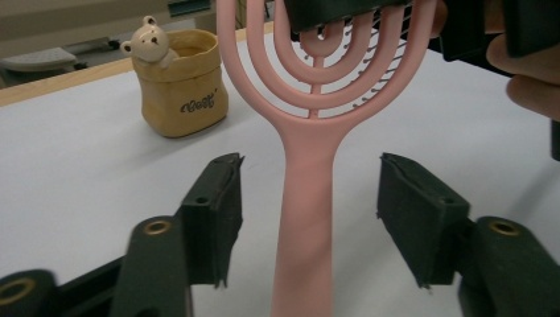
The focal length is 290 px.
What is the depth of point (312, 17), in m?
0.09
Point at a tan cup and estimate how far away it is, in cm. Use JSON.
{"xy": [184, 89], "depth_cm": 25.0}
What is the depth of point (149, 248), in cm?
6.2
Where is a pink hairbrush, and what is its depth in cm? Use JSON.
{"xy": [313, 131], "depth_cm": 11.1}
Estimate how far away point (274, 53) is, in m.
0.42
